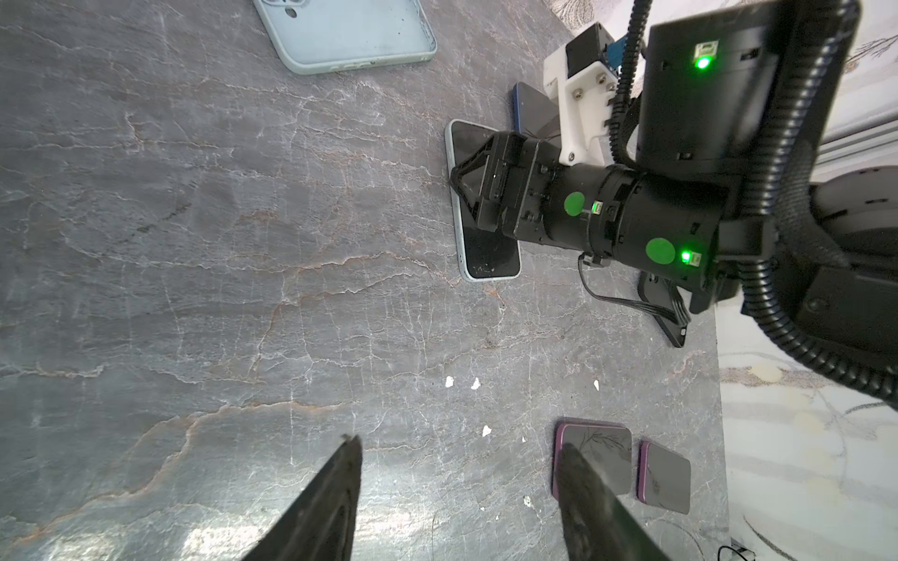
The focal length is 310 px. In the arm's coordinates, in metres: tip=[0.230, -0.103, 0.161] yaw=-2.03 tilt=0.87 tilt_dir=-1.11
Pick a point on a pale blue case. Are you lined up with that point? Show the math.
Pale blue case: pixel (338, 36)
Where the gripper would land if it went straight down: (325, 393)
Gap right in the image: about -0.010 m (as if seen from straight overhead; perspective puts the point's pixel right of the landing spot)
Gap up in the image: about 0.262 m
Image right, in the arm's axes = (cos(yaw), sin(yaw)) = (cos(-2.03), sin(-2.03)) = (-0.443, -0.896)
Image up, in the arm's axes = (-sin(yaw), cos(yaw)) = (0.896, -0.443)
Move = gap right * image right + gap up * image up = -0.010 * (-0.443, -0.896) + 0.262 * (0.896, -0.443) = (0.239, -0.107) m
Target = tip + move = (0.230, -0.103) + (0.239, -0.107) = (0.469, -0.210) m
Length of the move = sqrt(0.239^2 + (-0.107)^2) = 0.262 m
Lined up (within 0.02 m)? 0.262 >= 0.02, so no
